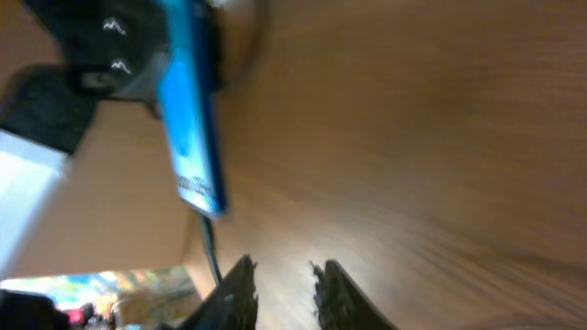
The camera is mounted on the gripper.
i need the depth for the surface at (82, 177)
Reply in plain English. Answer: The depth of the surface at (82, 177) is 76.9 cm.
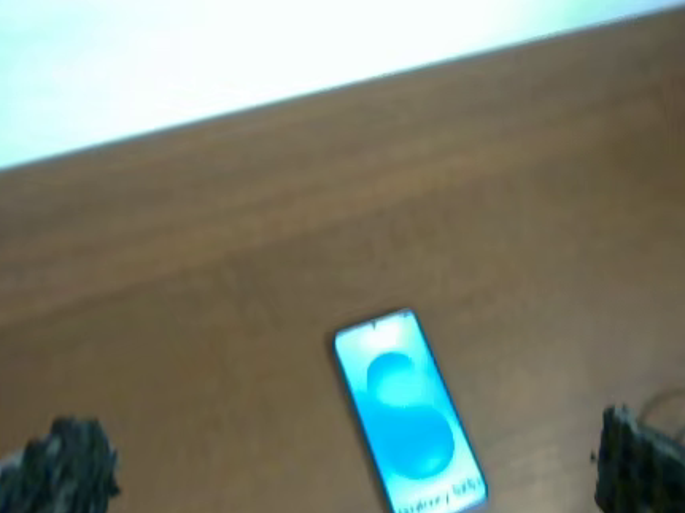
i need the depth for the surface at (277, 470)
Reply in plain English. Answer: The depth of the surface at (277, 470) is 38.9 cm.
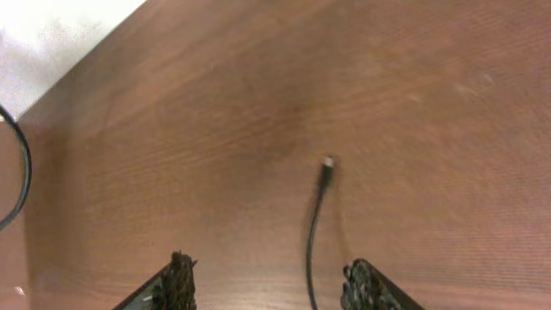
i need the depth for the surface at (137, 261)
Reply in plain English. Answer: The depth of the surface at (137, 261) is 46.7 cm.
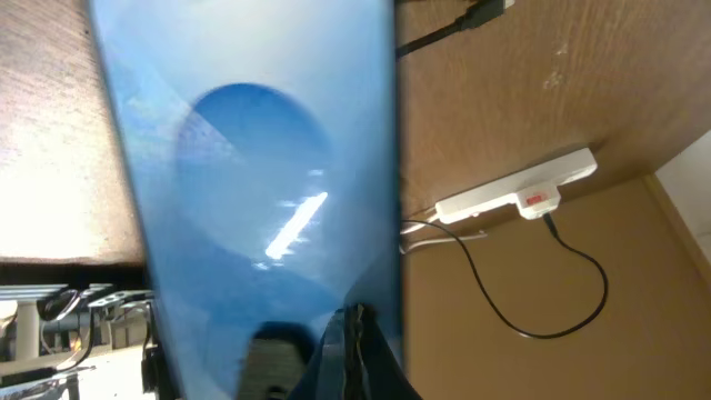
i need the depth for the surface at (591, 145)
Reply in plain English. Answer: The depth of the surface at (591, 145) is 45.1 cm.
